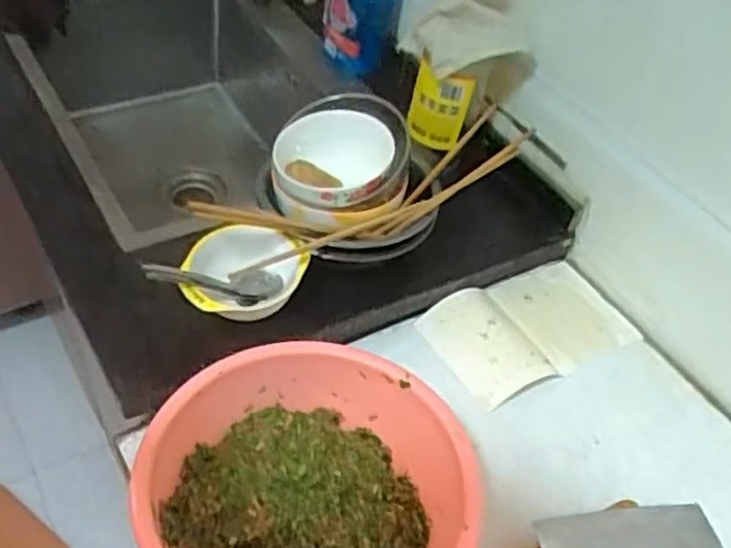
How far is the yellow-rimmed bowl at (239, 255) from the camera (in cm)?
76.9
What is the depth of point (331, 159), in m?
0.772
